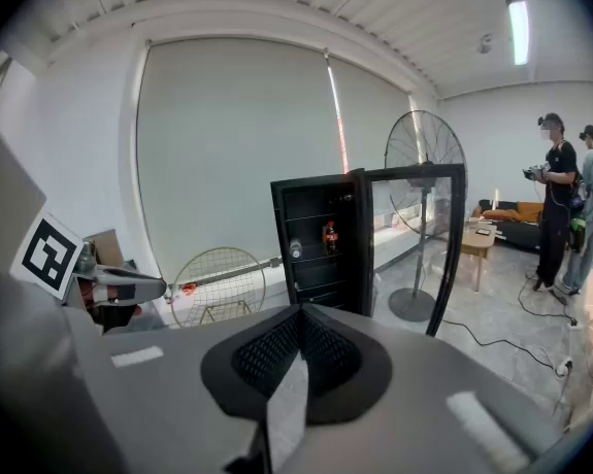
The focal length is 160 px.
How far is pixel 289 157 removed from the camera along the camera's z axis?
3.511ft

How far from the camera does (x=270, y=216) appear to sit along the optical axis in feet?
3.64

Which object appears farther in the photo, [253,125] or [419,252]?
[253,125]

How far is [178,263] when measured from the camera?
95.1cm

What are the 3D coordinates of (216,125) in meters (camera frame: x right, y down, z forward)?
(-0.556, -0.758, 0.845)

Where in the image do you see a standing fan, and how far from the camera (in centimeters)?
[423, 183], 41.6 centimeters

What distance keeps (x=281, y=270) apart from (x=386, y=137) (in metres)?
1.71

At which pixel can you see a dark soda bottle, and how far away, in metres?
[330,238], 0.806 metres

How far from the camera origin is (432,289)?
19.00 inches

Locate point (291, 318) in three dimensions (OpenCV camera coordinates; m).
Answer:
(-0.003, 0.052, 0.093)

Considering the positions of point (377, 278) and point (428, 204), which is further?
point (377, 278)

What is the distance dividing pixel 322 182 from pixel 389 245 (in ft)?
1.23

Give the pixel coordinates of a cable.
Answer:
(512, 346)

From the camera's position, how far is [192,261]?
0.97 m

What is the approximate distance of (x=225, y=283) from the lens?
105.8cm

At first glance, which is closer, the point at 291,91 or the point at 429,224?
the point at 429,224

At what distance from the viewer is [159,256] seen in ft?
2.93

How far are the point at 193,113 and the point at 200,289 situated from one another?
4.119 ft

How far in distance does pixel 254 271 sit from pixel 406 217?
1.03m

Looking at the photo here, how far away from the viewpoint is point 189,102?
732mm
